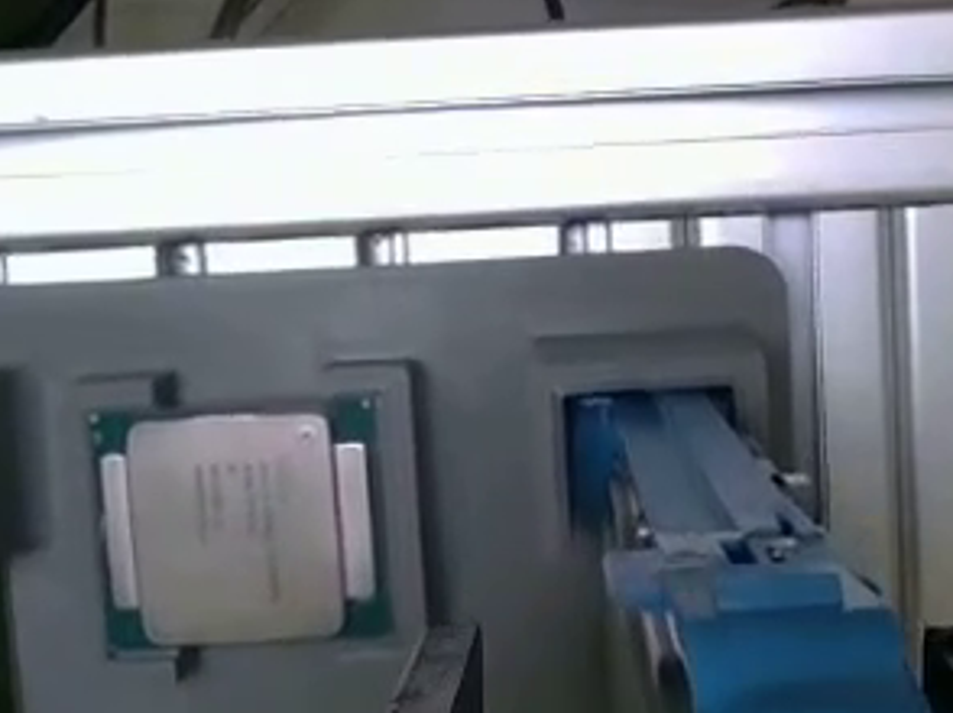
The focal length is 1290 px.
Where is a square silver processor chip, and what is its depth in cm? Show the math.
Position in the image: (238, 507)
Edges: (227, 417), (242, 640)
Size in pixels = sqrt((242 - 227)^2 + (640 - 417)^2) = 224 px
Real size ≈ 4.2 cm
Depth = focal length * real size / size in pixels = 1290 * 4.2 / 224 = 24.2 cm
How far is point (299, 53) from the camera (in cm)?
25.0
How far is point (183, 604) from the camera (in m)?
0.237
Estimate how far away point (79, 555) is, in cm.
24.2
